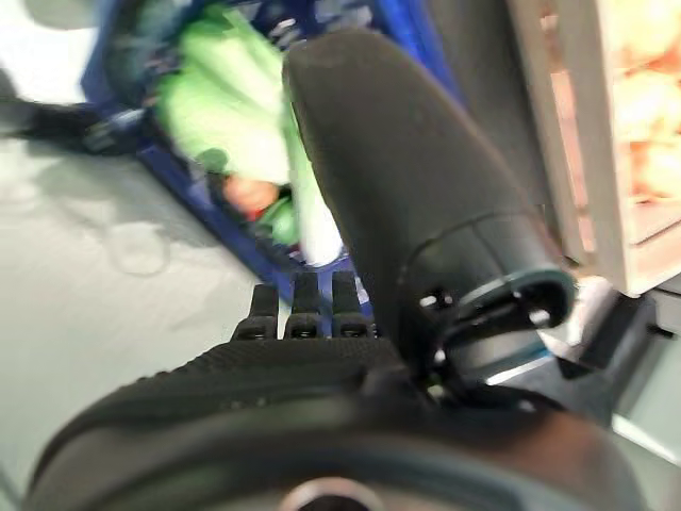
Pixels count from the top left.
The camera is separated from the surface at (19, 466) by 0.53 m.
